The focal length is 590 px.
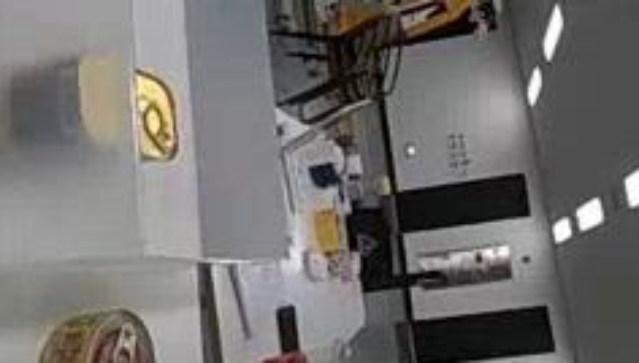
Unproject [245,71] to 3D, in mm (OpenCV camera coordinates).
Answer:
(-72, -108, 583)

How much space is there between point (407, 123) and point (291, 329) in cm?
706.2

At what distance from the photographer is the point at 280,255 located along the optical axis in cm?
54.5

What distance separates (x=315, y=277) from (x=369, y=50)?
2960 mm

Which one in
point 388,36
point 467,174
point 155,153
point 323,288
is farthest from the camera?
point 467,174

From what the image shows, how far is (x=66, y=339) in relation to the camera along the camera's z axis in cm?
34.6

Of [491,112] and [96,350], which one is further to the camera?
[491,112]

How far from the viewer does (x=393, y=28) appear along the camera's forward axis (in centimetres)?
420.4

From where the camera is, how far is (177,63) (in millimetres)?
577

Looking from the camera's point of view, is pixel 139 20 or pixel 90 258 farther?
pixel 139 20

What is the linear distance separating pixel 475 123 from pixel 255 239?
7.607m

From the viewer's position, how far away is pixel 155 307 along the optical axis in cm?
47.6

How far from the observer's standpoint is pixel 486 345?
278.64 inches

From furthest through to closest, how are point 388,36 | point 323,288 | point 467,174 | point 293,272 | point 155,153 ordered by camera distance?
point 467,174
point 388,36
point 323,288
point 293,272
point 155,153

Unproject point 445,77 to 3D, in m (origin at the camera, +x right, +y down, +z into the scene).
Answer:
(1.732, -1.432, 7.946)

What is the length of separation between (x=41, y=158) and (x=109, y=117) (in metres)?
0.043

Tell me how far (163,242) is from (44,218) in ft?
0.629

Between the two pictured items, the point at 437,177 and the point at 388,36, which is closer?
the point at 388,36

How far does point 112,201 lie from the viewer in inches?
11.81

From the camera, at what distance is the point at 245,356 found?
0.928 meters

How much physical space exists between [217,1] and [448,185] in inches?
292.45

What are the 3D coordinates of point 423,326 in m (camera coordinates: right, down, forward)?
(1.298, 1.793, 7.241)

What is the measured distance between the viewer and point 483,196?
7.654m
